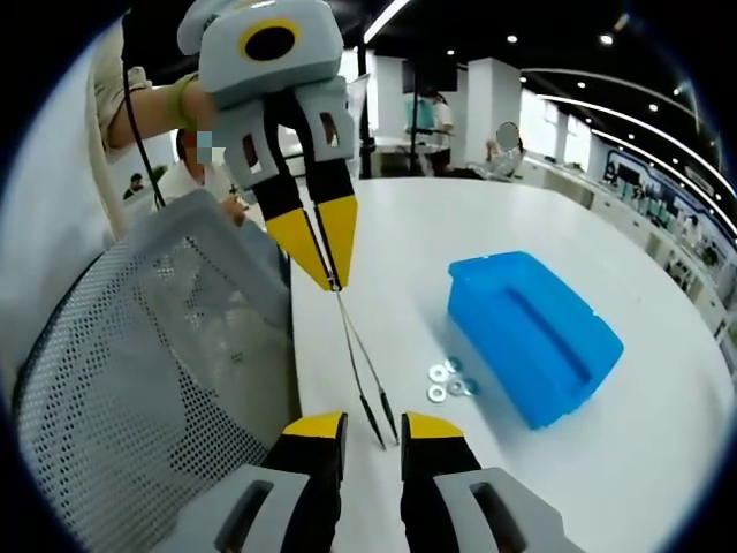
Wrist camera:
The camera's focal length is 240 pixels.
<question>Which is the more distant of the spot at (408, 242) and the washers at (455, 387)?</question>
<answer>The spot at (408, 242) is further.</answer>
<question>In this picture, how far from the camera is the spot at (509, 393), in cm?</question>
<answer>About 16.8 centimeters from the camera.</answer>
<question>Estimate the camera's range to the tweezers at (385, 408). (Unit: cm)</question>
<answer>Roughly 16.8 centimeters from the viewpoint.</answer>
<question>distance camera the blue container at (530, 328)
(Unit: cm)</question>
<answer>Looks like 22.1 centimeters.</answer>
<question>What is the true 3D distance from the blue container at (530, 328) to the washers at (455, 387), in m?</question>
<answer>0.117 meters or so.</answer>
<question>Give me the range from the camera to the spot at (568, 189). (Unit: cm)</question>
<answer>Looks like 226.2 centimeters.</answer>
